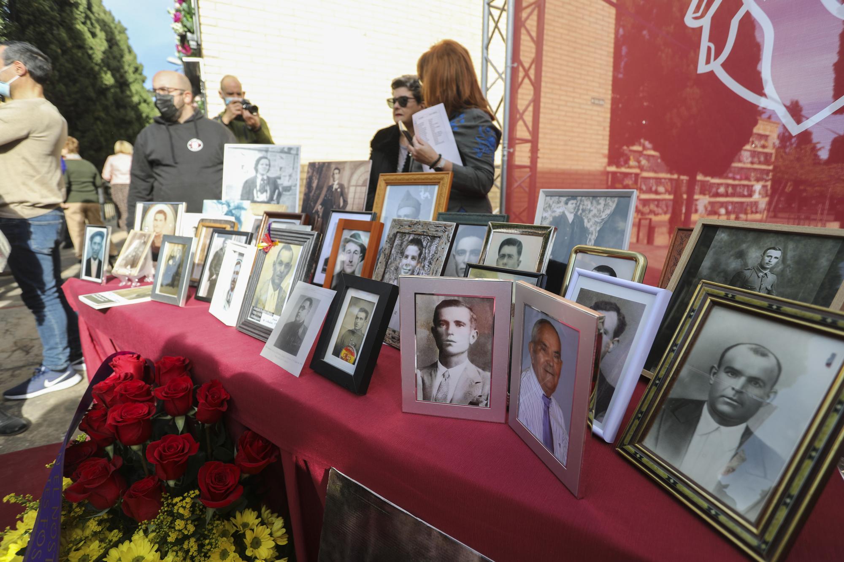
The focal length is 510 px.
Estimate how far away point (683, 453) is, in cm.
55.3
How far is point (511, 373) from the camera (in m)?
0.708
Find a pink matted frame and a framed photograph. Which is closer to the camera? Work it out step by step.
Pink matted frame: pixel (580, 384), depth ≈ 55.4 cm
Framed photograph: pixel (552, 377), depth ≈ 61.1 cm
Depths: 55.4 < 61.1
Closer to the camera: pink matted frame
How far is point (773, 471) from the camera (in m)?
0.472
